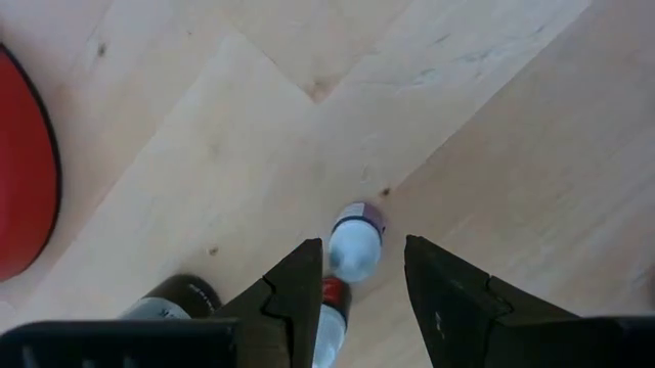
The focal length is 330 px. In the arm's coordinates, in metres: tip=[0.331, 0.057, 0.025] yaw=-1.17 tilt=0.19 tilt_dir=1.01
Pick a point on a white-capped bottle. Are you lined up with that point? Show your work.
White-capped bottle: pixel (355, 239)
Where the gripper would land: (361, 242)
Gap right in the picture ≈ -0.002 m
Gap up in the picture ≈ 0.000 m
Picture right, in the arm's axes = (cos(yaw), sin(yaw)) = (cos(-1.17), sin(-1.17)) = (0.390, -0.921)
Picture up, in the arm's axes = (-sin(yaw), cos(yaw)) = (0.921, 0.390)
Move = gap right × picture right + gap up × picture up = -0.002 × (0.390, -0.921) + 0.000 × (0.921, 0.390) = (-0.001, 0.002) m
New position = tip + move = (0.331, 0.057) + (-0.001, 0.002) = (0.330, 0.059) m
Length of the move = √((-0.001)² + 0.002²) = 0.002 m
Lined up (within 0.02 m)? 0.002 < 0.02, so yes
